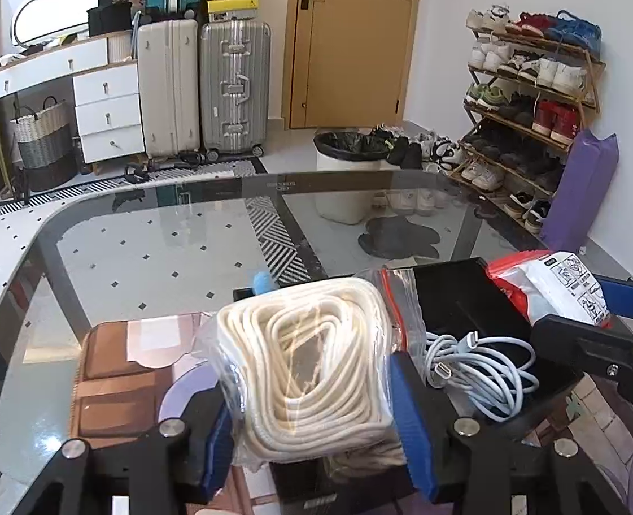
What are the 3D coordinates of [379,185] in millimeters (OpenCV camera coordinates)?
(99, -115, 535)

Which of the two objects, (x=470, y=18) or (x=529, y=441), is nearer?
(x=529, y=441)

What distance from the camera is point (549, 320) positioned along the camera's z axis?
0.114 metres

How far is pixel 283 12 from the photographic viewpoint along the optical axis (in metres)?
1.761

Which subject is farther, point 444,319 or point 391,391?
point 444,319

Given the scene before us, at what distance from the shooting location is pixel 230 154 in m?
1.759

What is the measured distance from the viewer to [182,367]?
22.4 centimetres

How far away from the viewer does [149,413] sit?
0.190 metres

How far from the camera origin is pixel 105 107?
53.62 inches

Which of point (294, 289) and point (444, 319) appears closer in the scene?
point (294, 289)

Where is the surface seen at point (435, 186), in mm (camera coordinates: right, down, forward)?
(201, -122, 556)

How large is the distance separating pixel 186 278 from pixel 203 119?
1542 mm

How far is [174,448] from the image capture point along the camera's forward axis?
2.63 inches

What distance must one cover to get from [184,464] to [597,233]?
5.673ft

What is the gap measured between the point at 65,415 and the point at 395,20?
2.643m

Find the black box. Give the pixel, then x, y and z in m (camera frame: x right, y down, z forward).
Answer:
(469,307), at (0.114, 0.036, 0.240)

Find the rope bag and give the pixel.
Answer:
[306, 375]

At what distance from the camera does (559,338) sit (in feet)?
0.360

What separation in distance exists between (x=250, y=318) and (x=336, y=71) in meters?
2.390
